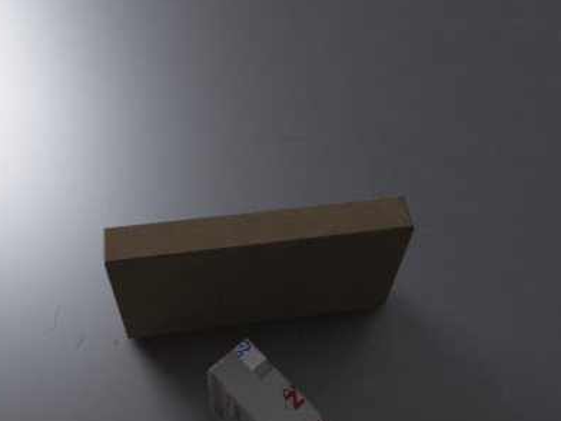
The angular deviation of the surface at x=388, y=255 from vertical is 0 degrees.
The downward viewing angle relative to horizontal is 54 degrees.
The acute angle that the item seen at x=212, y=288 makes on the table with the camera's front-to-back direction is 76 degrees.
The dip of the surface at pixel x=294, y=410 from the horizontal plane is 0 degrees.
